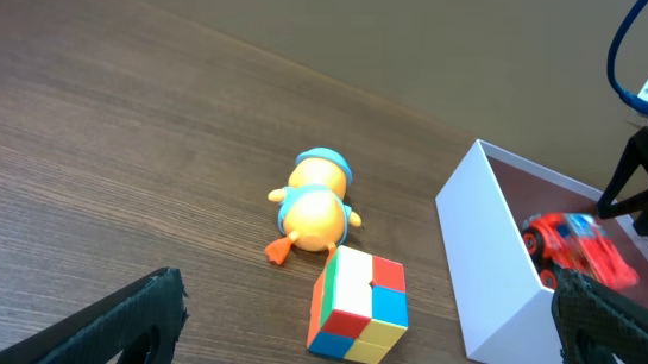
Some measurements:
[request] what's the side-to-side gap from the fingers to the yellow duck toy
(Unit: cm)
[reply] left: 4.1
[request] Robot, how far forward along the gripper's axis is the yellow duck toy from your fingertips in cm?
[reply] 16.8
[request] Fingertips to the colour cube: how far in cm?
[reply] 14.9
